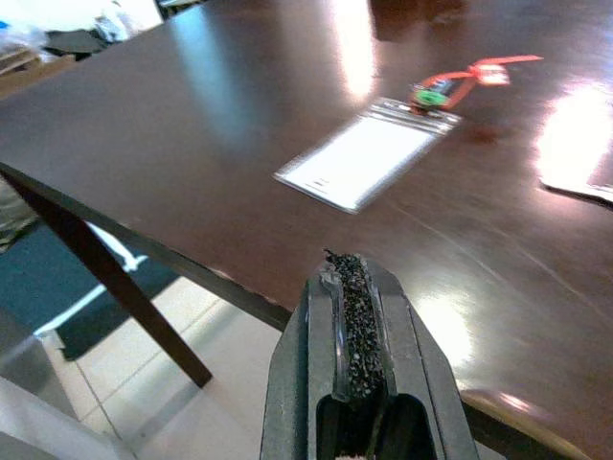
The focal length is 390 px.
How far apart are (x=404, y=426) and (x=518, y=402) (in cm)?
7.3

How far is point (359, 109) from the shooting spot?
276mm

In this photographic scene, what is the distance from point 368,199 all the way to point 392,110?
0.094 m

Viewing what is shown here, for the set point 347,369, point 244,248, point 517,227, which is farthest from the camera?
point 244,248

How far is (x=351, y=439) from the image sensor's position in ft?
0.234

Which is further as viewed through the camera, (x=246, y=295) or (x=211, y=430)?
(x=211, y=430)

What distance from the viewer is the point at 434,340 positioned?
3.02 inches

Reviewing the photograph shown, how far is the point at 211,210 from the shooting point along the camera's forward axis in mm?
226

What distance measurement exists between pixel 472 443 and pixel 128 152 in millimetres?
314

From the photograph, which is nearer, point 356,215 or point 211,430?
point 356,215

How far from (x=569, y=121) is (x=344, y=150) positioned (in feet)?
0.418

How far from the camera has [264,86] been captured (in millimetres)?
345

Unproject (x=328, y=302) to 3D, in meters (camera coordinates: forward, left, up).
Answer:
(0.083, -0.004, -0.016)

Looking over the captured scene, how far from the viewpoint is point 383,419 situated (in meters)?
0.069

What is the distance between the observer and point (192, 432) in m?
0.840

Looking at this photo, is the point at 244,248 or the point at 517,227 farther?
the point at 244,248

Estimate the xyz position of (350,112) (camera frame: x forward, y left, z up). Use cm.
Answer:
(27.6, -3.0, 8.2)

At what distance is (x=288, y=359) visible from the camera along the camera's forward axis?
7.3 centimetres

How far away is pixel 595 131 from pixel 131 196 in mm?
277

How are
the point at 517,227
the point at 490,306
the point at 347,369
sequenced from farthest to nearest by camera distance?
1. the point at 517,227
2. the point at 490,306
3. the point at 347,369

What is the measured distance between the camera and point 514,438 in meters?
0.118

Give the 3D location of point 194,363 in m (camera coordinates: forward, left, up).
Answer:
(0.873, 0.255, -0.307)

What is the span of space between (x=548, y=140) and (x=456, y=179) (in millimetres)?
58
